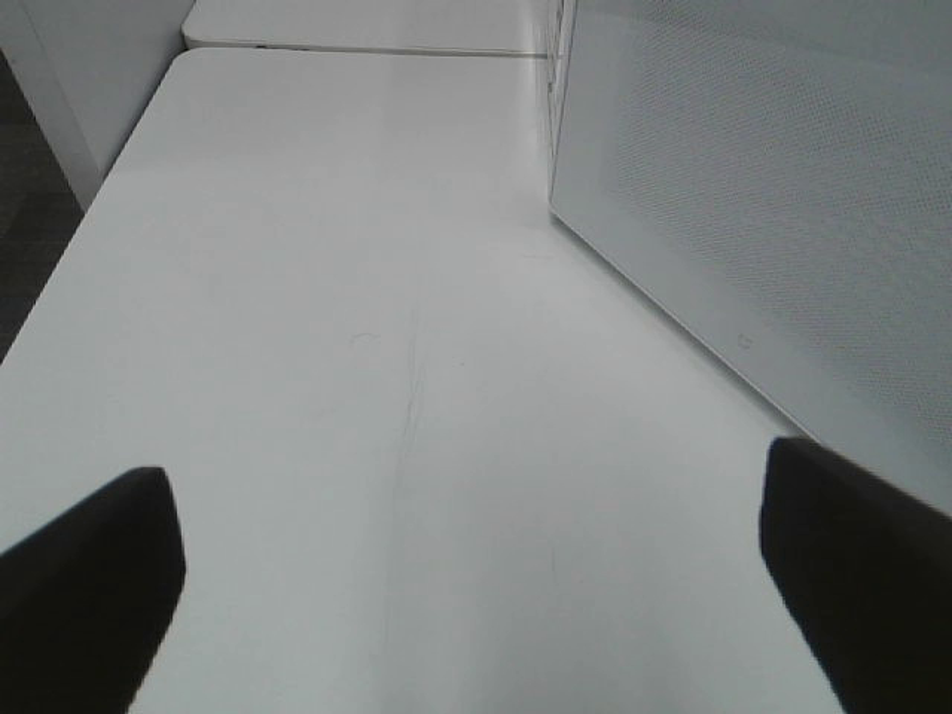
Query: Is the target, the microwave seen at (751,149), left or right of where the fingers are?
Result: Right.
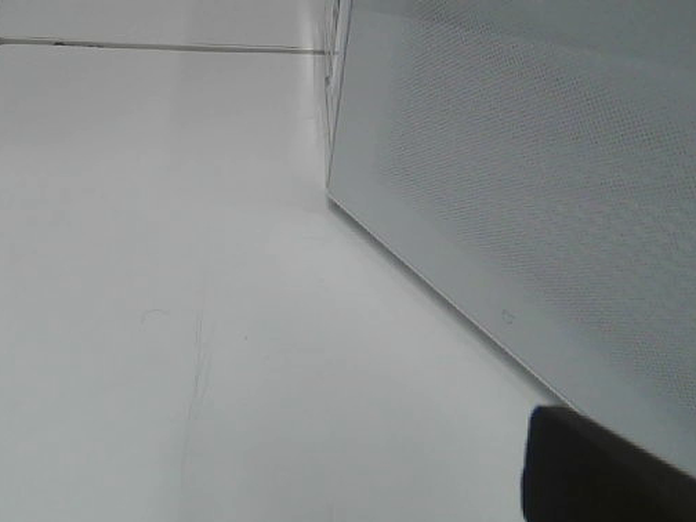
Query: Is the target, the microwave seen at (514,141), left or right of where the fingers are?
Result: Right.
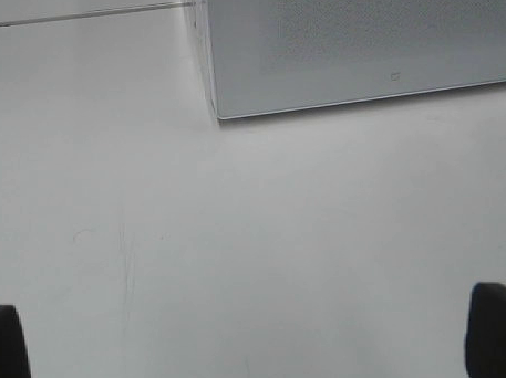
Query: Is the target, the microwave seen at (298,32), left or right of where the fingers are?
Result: Right.
